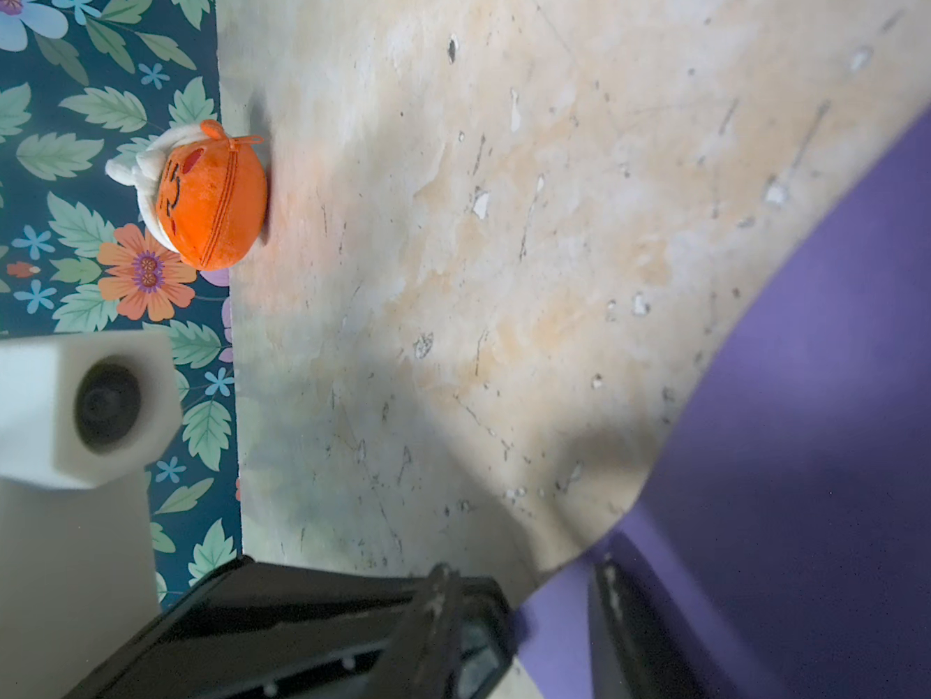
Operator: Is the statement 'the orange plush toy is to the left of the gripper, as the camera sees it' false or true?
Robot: true
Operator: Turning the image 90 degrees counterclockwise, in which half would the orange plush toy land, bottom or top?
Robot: bottom
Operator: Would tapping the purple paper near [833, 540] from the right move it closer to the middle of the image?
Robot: yes
